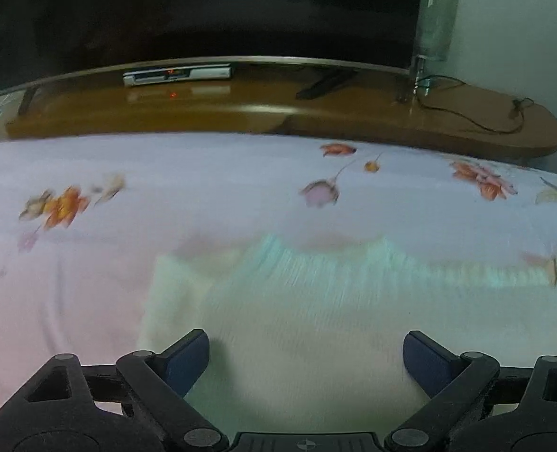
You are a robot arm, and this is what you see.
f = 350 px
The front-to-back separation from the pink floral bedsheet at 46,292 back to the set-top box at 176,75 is 57.2 centimeters.
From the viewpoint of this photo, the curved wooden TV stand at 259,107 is 66.4 centimeters away.
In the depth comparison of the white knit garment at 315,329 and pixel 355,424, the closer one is pixel 355,424.
